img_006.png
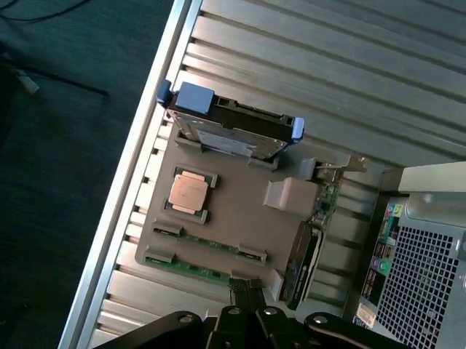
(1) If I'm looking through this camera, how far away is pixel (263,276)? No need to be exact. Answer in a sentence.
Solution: Pixel (263,276) has a depth from the camera of 37 centimeters.
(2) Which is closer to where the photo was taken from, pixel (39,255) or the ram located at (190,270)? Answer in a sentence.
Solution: Of pixel (39,255) and the ram located at (190,270), nearest the camera position is the ram located at (190,270).
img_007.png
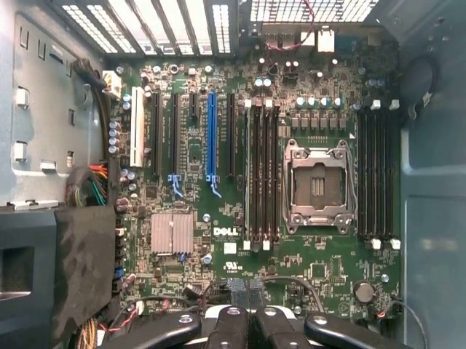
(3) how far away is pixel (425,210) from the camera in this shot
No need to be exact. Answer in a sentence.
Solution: The range from the camera to pixel (425,210) is 27 centimeters.
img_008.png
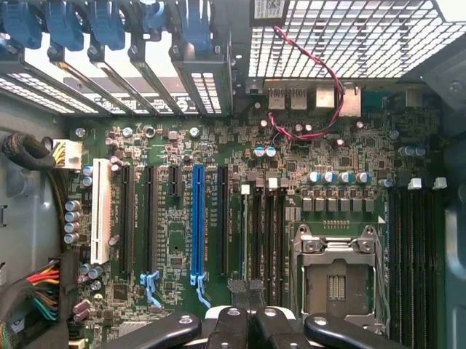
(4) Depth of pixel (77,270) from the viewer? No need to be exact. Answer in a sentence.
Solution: The camera sees pixel (77,270) at a depth of 24 centimeters.
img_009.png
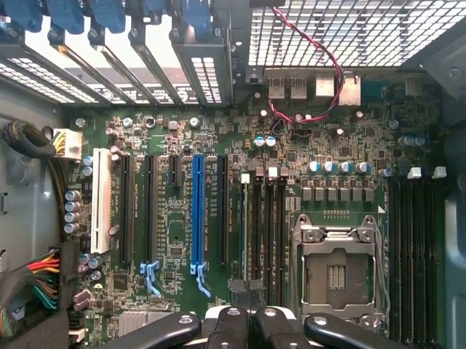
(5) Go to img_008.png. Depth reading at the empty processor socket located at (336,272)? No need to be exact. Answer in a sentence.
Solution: The empty processor socket located at (336,272) appears at a camera distance of 24 centimeters.
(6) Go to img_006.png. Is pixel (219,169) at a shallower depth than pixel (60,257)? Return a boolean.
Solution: true
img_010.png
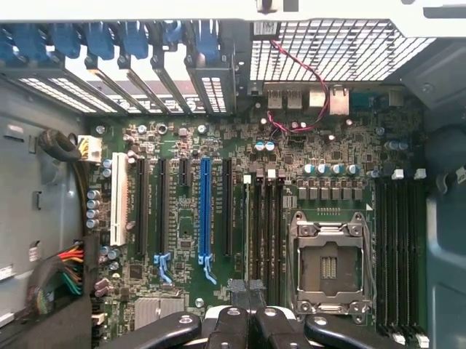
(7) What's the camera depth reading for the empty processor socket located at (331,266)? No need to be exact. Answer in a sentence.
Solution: In camera coordinates, the empty processor socket located at (331,266) has a depth of 27 centimeters.
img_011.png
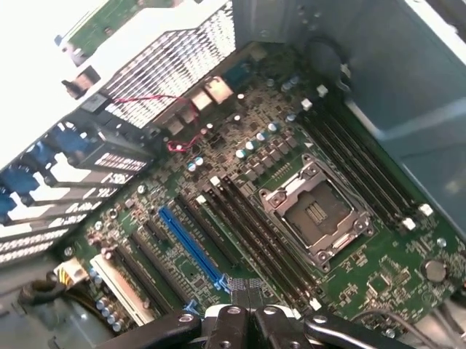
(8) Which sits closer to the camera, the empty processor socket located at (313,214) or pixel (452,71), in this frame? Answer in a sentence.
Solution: Between the empty processor socket located at (313,214) and pixel (452,71), the lens is nearest to pixel (452,71).
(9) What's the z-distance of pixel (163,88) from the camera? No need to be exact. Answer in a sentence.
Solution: The distance from the camera to pixel (163,88) is 23 centimeters.
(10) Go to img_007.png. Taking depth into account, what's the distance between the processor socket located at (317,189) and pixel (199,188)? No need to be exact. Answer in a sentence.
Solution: A straight line from the processor socket located at (317,189) to pixel (199,188) would be 13 centimeters long.
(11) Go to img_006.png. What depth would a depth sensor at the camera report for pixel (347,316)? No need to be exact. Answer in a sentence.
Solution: In camera coordinates, pixel (347,316) has a depth of 36 centimeters.
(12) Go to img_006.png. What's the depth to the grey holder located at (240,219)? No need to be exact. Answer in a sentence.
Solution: The image puts the grey holder located at (240,219) at a depth of 37 centimeters.
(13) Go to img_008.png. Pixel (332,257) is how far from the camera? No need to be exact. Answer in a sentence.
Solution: Looking through the camera, pixel (332,257) is about 23 centimeters away.
